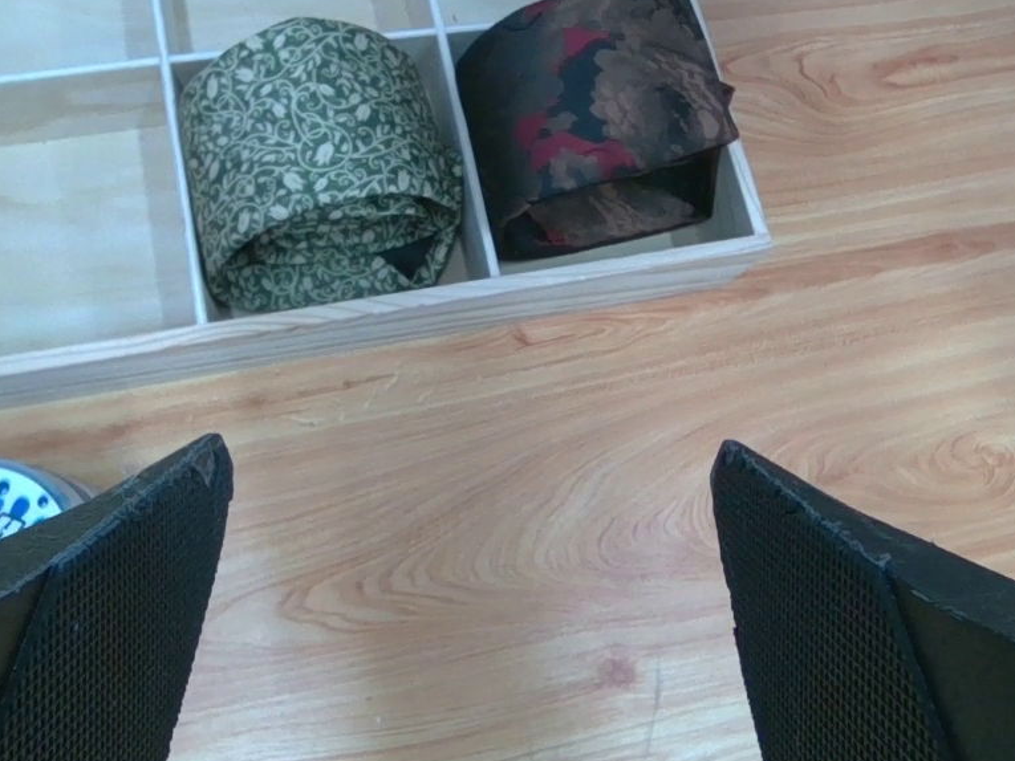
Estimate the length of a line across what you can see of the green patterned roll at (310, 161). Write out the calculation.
Actual size ≈ 9.5 cm
Endpoints: (188, 181), (446, 139)
Size in pixels = √((446 - 188)² + (181 - 139)²) = 261 px
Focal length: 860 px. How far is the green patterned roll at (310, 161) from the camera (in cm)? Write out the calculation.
Distance from the camera = focal length · actual size / size in pixels = 860 · 9.5 / 261 = 31.3 cm
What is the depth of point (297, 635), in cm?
33.2
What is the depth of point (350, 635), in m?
0.335
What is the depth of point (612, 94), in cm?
30.3
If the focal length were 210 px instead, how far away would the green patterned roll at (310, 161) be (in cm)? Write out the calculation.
Distance from the camera = focal length · actual size / size in pixels = 210 · 9.5 / 261 = 7.6 cm
